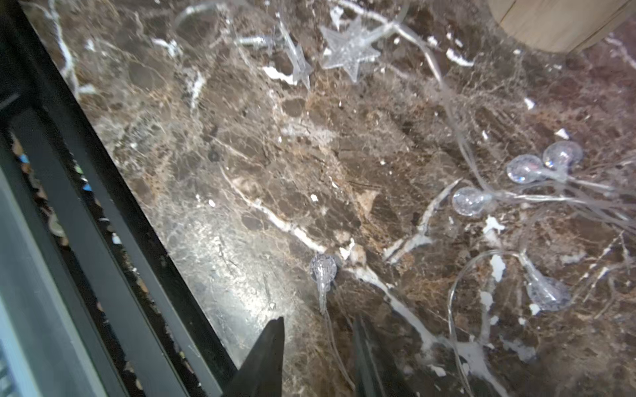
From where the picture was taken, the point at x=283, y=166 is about 158 mm away.
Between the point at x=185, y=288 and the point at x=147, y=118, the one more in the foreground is the point at x=185, y=288.
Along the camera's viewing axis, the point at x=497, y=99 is 160 mm out.
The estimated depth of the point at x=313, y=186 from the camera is 153 mm.
